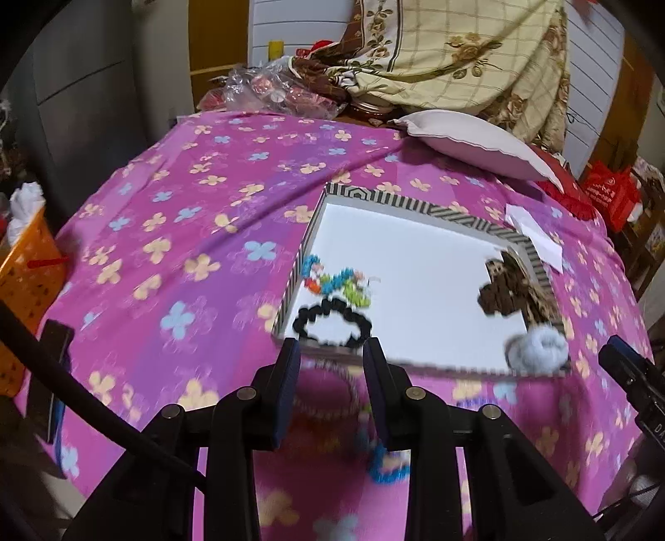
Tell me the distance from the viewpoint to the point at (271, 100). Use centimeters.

It's roughly 68.6 centimeters from the lens.

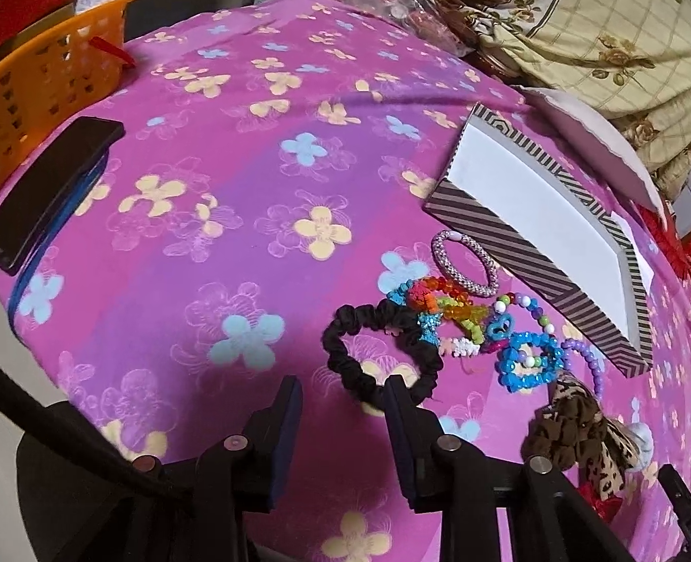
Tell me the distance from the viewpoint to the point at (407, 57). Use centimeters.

It's roughly 45.7 centimeters from the lens.

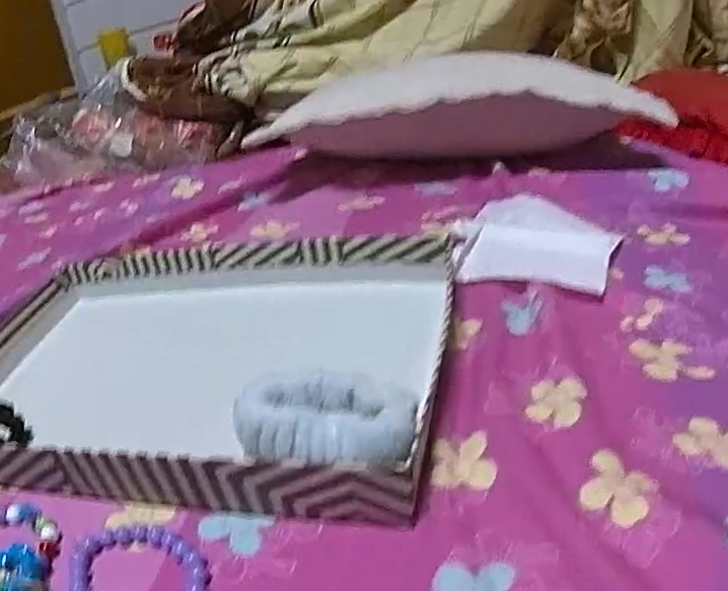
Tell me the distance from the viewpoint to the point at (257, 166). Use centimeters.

It's roughly 79.4 centimeters from the lens.

